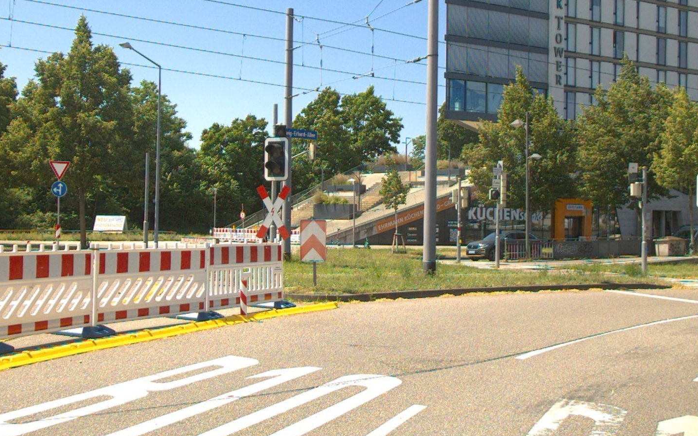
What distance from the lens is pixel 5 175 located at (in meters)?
44.9

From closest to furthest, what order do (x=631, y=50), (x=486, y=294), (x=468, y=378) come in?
(x=468, y=378)
(x=486, y=294)
(x=631, y=50)

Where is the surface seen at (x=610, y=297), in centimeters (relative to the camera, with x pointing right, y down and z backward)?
(583, 170, -1797)

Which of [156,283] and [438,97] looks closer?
[156,283]

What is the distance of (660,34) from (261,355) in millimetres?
74420

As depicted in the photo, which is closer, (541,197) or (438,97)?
(438,97)

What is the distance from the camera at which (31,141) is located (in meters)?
42.2

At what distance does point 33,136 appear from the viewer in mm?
44206

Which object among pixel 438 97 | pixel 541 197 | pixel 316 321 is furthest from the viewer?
pixel 541 197

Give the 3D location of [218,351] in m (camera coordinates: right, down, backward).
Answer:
(-1.49, 1.45, -8.93)

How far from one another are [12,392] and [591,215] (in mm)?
68183

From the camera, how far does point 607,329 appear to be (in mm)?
12460

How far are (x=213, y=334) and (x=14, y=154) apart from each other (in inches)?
1450

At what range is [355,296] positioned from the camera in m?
14.9

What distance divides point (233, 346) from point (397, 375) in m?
2.25

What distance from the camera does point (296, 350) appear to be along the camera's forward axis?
9227 millimetres

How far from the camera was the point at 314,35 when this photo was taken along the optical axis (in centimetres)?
2847

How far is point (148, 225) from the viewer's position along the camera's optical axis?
258 feet

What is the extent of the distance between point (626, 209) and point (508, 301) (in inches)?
2035

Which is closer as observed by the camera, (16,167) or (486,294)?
(486,294)

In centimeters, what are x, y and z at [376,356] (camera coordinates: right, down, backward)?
(31, 152, -916)

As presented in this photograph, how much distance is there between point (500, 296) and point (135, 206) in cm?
6367

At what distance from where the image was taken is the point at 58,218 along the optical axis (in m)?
70.2
